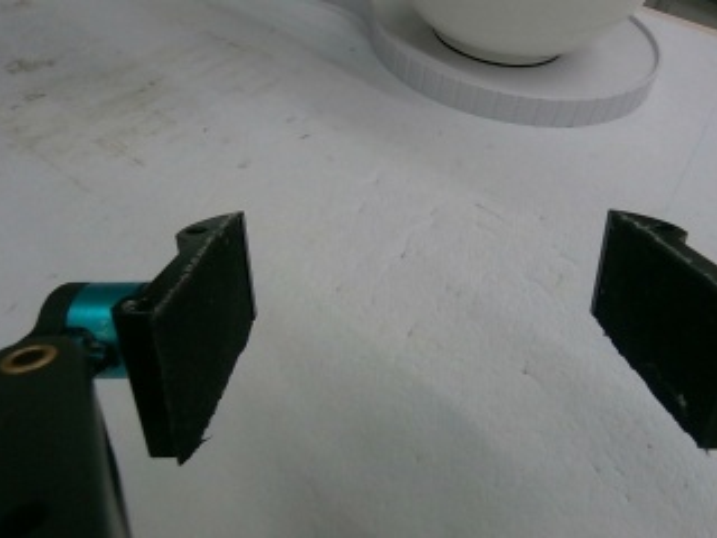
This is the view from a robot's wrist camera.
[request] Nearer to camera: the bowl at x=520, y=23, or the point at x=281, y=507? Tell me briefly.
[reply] I'd say the point at x=281, y=507.
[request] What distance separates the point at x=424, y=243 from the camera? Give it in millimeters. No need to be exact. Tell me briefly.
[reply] It's about 181 mm away.
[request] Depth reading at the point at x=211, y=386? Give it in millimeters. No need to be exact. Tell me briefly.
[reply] 89 mm.
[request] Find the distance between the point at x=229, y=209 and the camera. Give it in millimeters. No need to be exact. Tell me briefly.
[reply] Roughly 189 mm.
